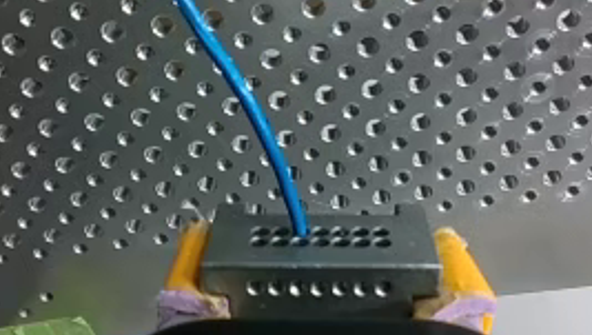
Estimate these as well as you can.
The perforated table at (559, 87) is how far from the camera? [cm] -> 28.3 centimetres
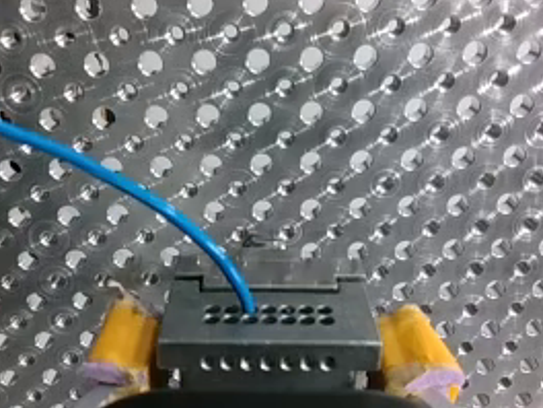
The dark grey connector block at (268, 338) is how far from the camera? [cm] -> 11.6 centimetres
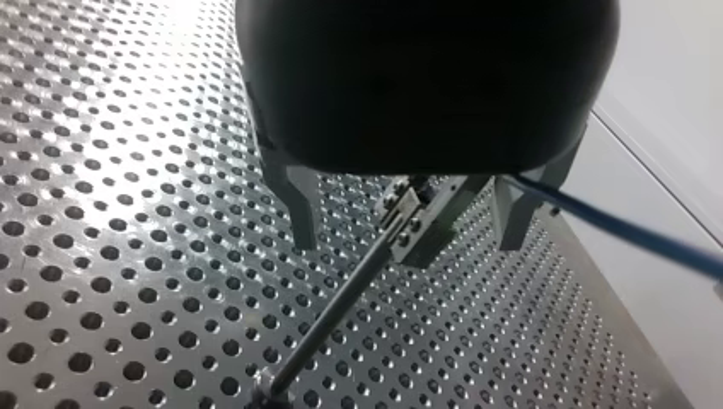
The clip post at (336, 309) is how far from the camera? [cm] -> 20.2 centimetres
